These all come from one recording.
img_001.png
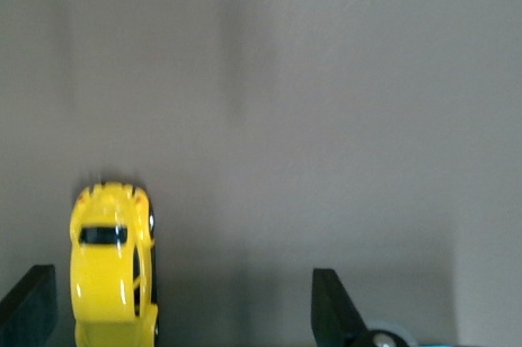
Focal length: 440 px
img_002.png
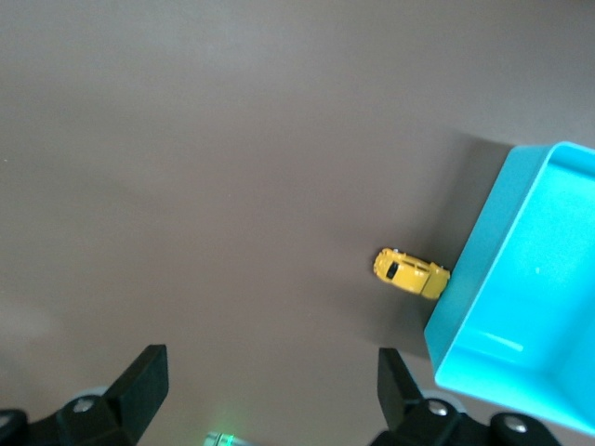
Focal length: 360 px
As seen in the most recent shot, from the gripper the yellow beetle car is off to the right.
